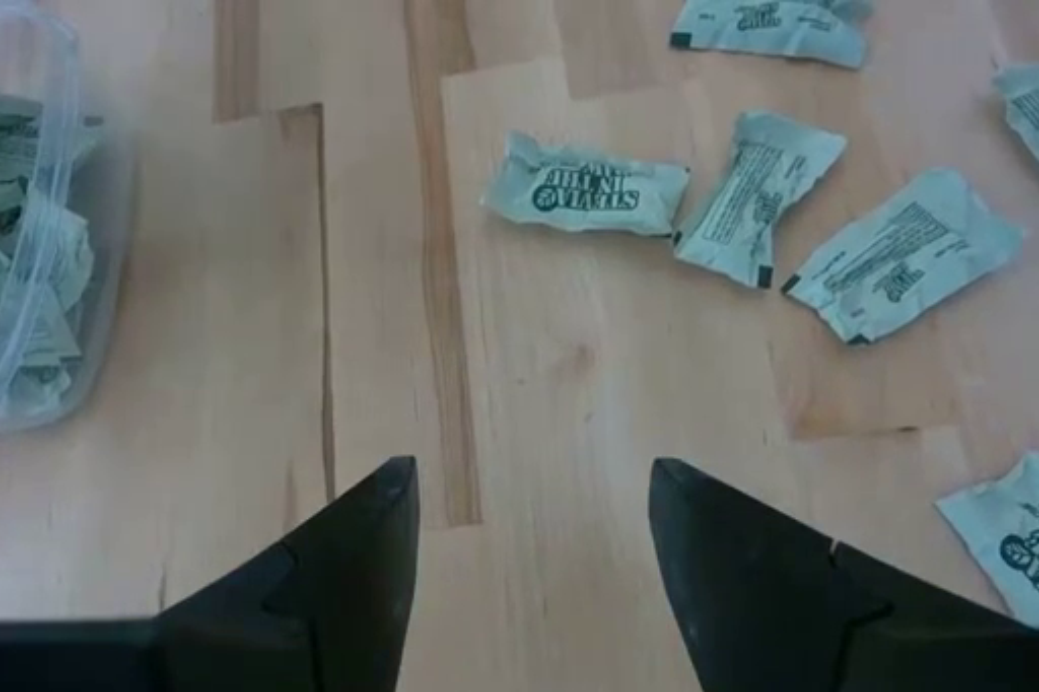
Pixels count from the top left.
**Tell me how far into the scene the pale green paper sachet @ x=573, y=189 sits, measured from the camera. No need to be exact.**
21 cm

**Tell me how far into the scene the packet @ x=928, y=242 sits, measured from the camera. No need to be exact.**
18 cm

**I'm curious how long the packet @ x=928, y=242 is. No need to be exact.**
6 cm

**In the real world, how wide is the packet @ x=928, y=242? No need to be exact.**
3 cm

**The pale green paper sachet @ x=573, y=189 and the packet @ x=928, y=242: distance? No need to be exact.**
10 cm

